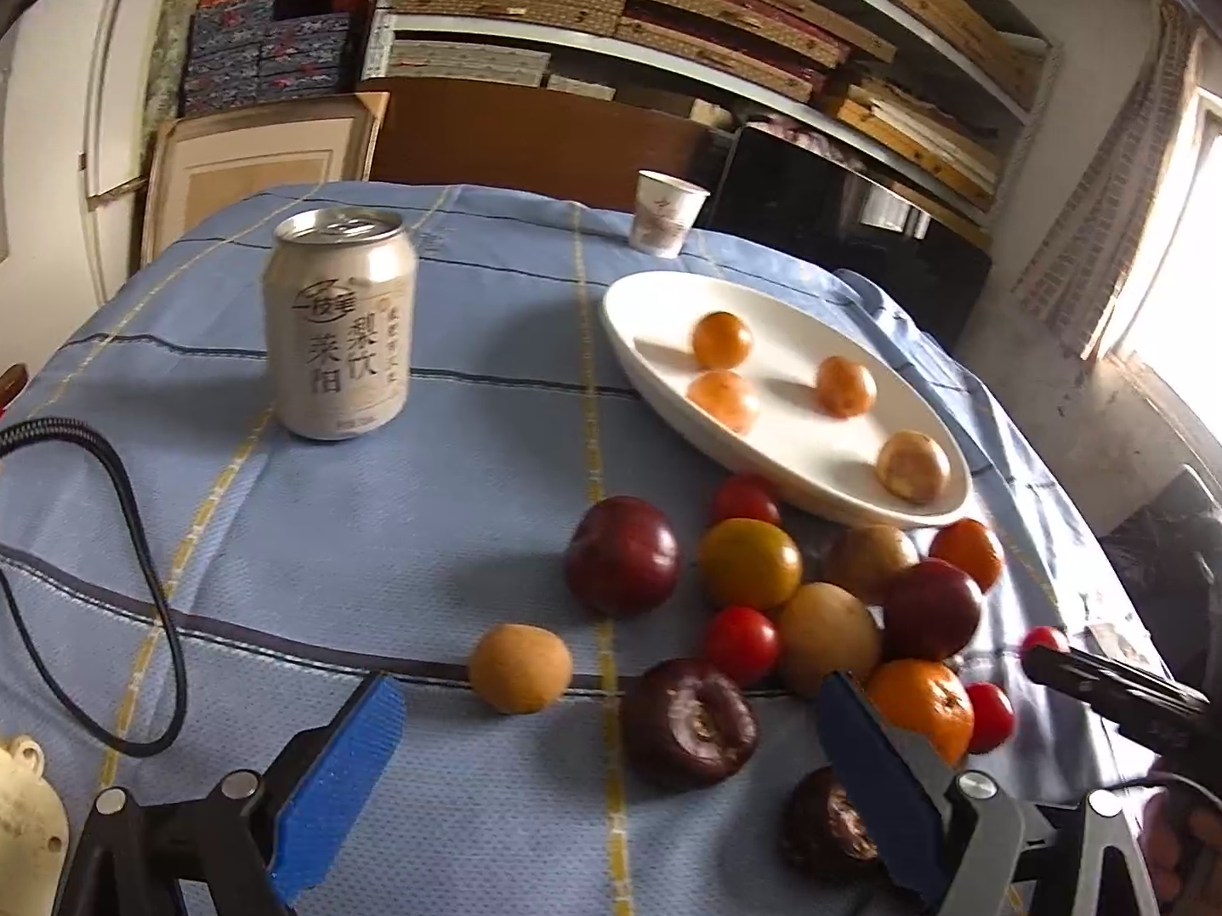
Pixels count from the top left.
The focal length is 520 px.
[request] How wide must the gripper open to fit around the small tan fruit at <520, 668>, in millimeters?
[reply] 30mm
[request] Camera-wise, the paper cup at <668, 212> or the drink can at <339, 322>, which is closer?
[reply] the drink can
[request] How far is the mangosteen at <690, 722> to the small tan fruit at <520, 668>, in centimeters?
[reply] 5.1cm
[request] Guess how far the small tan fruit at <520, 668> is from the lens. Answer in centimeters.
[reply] 13.7cm
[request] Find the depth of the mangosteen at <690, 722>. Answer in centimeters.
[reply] 14.2cm
